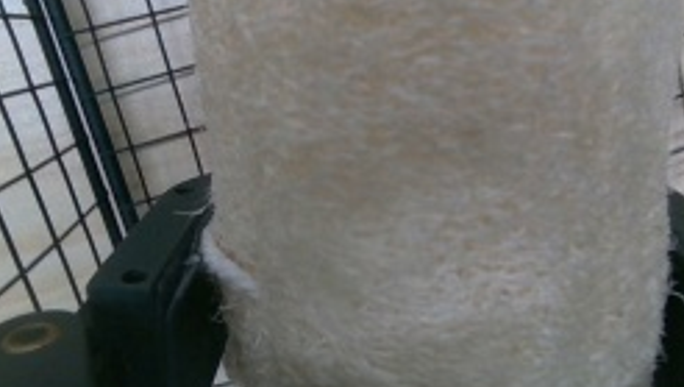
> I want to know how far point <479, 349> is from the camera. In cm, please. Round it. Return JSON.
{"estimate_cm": 5}
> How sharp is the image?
Rather soft and blurry
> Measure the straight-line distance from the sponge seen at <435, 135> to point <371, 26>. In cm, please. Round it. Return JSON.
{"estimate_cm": 1}
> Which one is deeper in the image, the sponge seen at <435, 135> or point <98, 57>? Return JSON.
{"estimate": "point <98, 57>"}
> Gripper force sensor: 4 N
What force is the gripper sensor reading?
The gripper force sensor reads 4 N.
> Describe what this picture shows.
A large, pale beige, fuzzy cylindrical object fills most of the view, with black gripper-like parts at the lower left and a dark wire grid behind it.
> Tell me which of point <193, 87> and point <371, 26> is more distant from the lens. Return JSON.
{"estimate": "point <193, 87>"}
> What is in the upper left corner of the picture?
It is a dark wire grid, like the side of a cage or rack.
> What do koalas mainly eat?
Koalas mainly eat eucalyptus leaves.
